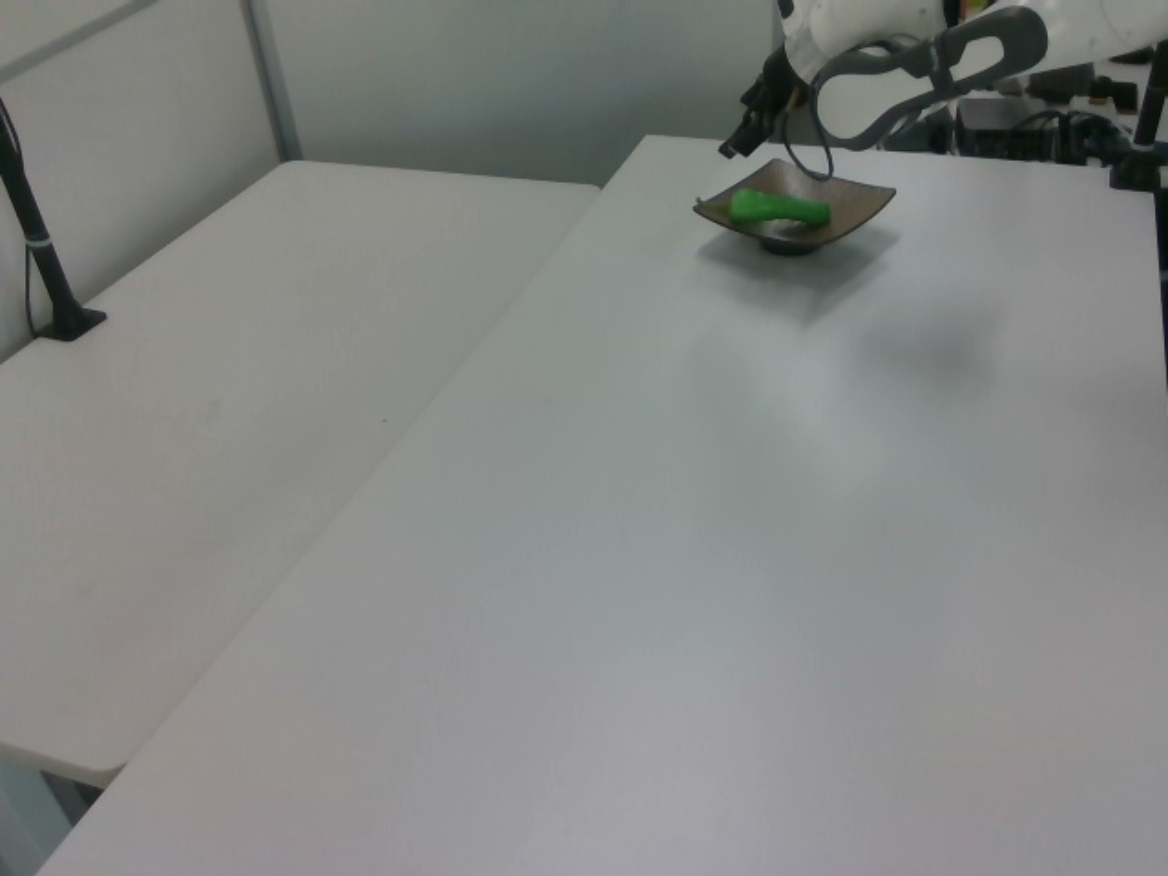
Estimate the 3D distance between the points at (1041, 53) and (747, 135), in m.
0.41
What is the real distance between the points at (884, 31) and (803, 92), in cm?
14.0
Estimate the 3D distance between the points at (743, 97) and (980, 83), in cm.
45.6
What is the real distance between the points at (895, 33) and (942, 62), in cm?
14.2
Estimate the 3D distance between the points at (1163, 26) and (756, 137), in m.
0.49
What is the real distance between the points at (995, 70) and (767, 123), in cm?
34.3
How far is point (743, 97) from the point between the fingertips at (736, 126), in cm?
4.5
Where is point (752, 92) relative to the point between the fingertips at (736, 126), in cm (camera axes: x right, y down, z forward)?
2.1, -4.5, -0.3
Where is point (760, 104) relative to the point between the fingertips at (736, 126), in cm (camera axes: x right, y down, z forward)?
1.7, -0.2, -9.0
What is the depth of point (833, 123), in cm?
119.1
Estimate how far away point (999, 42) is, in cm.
105.0
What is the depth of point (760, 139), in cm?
138.0
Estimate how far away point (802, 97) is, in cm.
134.6
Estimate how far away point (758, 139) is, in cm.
138.1
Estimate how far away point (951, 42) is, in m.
1.08
